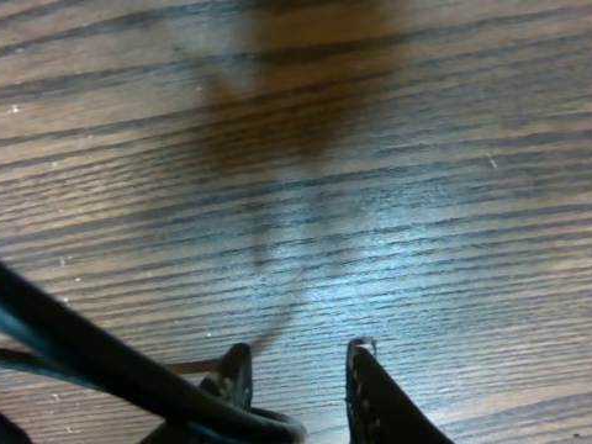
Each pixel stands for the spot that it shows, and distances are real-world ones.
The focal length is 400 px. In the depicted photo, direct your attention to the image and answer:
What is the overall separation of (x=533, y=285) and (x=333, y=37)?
8.6 cm

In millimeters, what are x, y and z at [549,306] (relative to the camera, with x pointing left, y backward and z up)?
(-73, -114, -24)

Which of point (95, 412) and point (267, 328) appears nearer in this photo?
point (267, 328)

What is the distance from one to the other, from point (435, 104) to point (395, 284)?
50 millimetres

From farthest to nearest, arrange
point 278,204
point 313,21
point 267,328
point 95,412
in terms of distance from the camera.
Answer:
point 95,412 → point 267,328 → point 278,204 → point 313,21

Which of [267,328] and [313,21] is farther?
[267,328]

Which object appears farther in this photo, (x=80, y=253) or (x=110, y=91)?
(x=80, y=253)

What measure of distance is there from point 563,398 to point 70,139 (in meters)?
0.169

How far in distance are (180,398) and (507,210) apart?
0.280 ft

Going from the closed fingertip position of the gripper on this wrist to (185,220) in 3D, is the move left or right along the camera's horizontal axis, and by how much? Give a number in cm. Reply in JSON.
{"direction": "left", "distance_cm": 2.9}

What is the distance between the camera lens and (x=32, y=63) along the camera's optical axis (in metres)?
0.085

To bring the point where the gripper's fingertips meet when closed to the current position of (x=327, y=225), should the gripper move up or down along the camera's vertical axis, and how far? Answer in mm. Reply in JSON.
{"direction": "up", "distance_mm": 33}

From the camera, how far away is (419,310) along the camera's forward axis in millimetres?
116

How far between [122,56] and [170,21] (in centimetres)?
1.3

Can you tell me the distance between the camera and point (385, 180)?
96 mm

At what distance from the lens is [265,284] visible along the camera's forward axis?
112 mm

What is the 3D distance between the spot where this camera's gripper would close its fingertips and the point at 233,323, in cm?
3.2

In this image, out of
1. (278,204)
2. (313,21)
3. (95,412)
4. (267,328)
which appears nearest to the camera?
(313,21)

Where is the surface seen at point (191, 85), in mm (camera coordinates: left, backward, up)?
(22, -86, 29)

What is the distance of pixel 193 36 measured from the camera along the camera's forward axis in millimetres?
81

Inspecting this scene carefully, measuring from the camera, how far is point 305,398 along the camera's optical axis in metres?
0.137

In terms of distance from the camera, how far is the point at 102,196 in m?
0.100

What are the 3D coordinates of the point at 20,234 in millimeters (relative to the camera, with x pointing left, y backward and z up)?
(73, -106, -3)

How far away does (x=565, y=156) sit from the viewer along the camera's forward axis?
0.091 metres

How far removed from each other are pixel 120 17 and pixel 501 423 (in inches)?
6.64

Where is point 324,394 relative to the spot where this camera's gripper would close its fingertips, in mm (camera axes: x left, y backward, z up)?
(-9, -40, -25)

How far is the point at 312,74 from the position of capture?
0.277 ft
